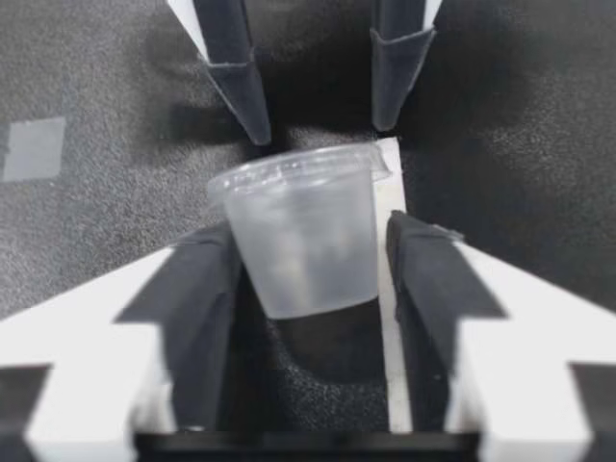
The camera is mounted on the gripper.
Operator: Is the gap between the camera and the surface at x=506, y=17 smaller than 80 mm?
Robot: No.
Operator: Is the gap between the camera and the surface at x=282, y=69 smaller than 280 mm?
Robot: Yes.
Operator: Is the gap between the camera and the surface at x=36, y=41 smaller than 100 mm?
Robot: No.
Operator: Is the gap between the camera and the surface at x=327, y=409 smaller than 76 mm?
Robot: No.
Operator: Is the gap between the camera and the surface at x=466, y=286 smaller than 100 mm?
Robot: Yes.
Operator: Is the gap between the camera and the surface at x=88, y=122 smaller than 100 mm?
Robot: No.
